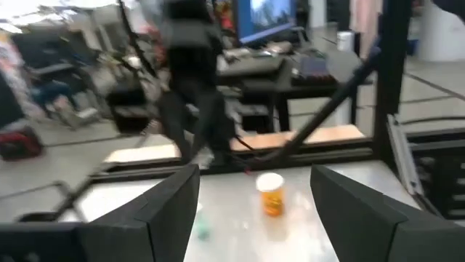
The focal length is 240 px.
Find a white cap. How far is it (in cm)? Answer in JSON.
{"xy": [270, 181], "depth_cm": 40.8}
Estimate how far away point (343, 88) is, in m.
0.453
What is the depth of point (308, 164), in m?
0.528
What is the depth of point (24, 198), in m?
2.193
